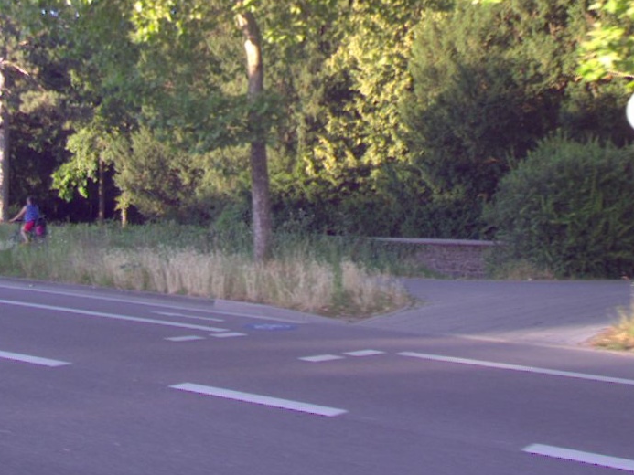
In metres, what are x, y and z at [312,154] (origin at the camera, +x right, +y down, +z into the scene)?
(-0.25, -3.45, 38.97)

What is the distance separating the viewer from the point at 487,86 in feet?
101

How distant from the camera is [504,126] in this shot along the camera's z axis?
29189mm

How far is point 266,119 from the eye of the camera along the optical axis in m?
15.8

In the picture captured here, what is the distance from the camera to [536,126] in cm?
2999

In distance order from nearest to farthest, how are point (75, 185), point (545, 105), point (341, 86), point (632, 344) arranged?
point (632, 344)
point (545, 105)
point (341, 86)
point (75, 185)

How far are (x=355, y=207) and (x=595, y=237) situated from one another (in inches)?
607

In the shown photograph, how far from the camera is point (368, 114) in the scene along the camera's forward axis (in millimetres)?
39711

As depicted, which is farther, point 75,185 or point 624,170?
point 75,185

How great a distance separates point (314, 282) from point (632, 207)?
10.7m

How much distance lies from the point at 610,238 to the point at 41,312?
1443cm

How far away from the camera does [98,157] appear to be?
62848 mm

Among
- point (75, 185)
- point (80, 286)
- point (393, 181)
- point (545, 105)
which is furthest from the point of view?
point (75, 185)

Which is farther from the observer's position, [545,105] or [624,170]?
[545,105]

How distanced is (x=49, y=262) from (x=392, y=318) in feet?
31.2

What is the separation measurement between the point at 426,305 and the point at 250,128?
14.6 feet

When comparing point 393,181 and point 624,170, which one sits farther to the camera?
point 393,181

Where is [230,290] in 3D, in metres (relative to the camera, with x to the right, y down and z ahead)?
(-1.43, 0.85, 14.85)

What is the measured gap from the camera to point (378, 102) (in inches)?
1492

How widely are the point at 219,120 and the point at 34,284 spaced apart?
4.94 metres

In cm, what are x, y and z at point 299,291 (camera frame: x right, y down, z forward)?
(-31, 84, 1471)

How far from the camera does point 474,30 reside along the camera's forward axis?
3010 centimetres

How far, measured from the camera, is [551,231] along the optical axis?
2232cm
